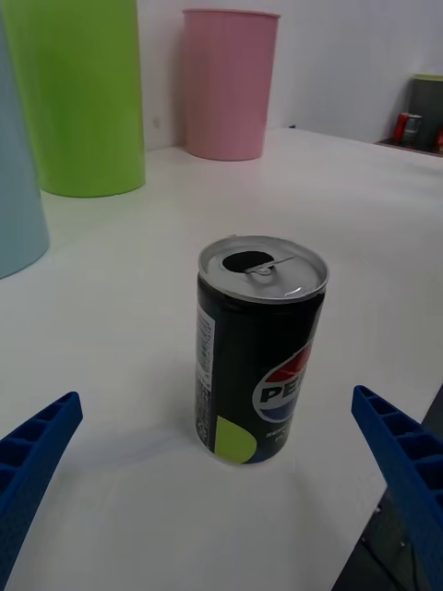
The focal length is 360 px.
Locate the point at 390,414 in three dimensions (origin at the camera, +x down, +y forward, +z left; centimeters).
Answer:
(4.0, 12.5, -5.9)

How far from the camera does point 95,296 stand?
298 mm

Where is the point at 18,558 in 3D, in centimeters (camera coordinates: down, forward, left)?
(10.7, 14.7, 8.2)

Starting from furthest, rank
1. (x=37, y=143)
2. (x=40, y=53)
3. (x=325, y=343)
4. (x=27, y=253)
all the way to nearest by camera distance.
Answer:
(x=37, y=143) > (x=40, y=53) > (x=27, y=253) > (x=325, y=343)

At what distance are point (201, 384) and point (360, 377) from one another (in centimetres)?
12.3

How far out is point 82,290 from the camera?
30.5 cm

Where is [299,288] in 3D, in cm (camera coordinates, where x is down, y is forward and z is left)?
(-0.3, 13.8, -3.0)

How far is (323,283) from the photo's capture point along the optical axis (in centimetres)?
13.9

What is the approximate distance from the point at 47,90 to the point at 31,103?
2.8 centimetres

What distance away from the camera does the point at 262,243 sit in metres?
0.16

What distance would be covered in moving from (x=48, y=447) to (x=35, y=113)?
1.430ft

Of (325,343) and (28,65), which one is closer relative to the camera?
(325,343)

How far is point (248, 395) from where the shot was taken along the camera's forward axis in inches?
6.02

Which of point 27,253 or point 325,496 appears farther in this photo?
point 27,253

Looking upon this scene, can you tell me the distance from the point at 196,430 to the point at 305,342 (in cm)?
9.1

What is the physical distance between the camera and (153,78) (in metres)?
0.65

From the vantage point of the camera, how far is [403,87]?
4.472 ft

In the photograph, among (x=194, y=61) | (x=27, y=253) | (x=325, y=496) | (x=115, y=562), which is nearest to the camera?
(x=115, y=562)

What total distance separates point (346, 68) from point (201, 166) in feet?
2.37

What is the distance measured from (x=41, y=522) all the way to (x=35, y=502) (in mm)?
70

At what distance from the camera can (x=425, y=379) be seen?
0.24m

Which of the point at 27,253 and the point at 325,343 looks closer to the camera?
the point at 325,343

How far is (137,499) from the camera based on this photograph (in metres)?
0.17
